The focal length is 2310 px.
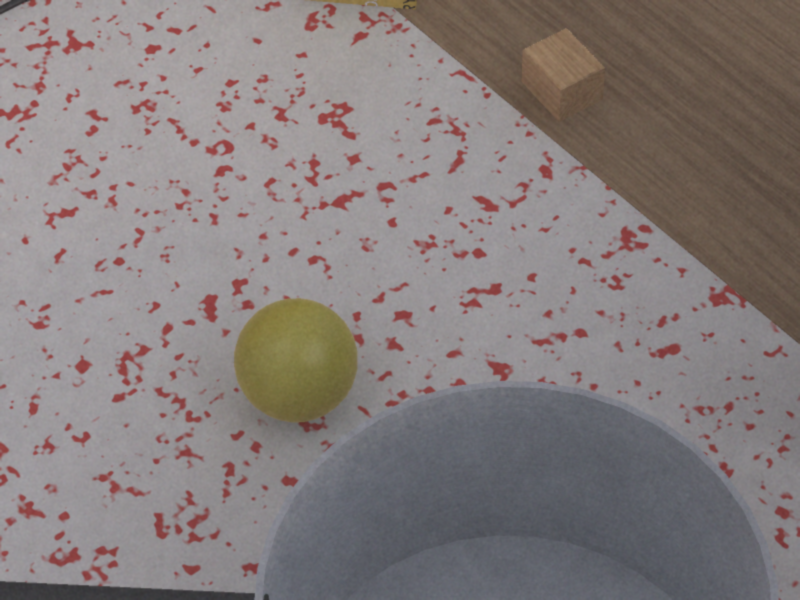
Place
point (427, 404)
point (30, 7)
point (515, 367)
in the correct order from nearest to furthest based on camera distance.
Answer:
1. point (427, 404)
2. point (515, 367)
3. point (30, 7)

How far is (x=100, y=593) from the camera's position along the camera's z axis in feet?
2.86

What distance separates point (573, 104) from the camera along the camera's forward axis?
1.17 meters

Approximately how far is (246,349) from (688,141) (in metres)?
0.27

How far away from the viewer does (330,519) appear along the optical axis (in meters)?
0.95

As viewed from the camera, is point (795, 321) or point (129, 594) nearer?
point (129, 594)

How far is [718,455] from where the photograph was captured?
1.05 meters

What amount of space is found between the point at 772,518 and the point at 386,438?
0.650ft

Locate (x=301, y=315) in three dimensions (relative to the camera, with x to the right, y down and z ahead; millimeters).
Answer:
(-44, 7, 1035)

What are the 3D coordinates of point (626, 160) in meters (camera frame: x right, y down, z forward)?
(0.114, -0.070, 1.158)

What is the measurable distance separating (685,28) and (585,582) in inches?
13.47

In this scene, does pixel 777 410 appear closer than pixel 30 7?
Yes

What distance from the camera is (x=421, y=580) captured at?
1011mm

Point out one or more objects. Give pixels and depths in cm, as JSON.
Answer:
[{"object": "ball", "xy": [295, 360], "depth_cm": 102.6}]

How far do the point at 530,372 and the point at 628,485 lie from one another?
12.8 centimetres

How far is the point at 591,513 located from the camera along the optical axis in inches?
39.22

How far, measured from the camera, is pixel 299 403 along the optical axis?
3.391ft

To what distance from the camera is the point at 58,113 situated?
3.896ft
